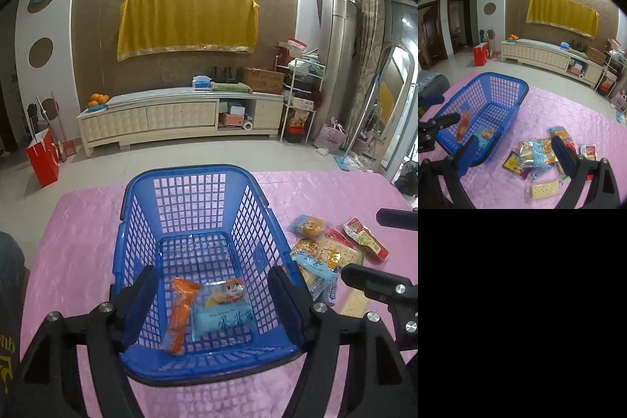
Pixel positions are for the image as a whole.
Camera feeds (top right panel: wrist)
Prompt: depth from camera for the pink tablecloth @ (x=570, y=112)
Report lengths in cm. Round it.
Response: 39 centimetres

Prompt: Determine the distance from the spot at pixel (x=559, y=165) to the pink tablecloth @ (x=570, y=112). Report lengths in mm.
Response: 234 millimetres

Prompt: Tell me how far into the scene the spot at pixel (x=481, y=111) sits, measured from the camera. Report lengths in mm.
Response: 356 millimetres

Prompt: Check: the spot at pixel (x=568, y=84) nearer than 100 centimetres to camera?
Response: no

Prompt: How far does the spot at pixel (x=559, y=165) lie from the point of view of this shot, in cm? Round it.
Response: 23 centimetres

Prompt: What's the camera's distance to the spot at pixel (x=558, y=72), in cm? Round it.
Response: 146 centimetres

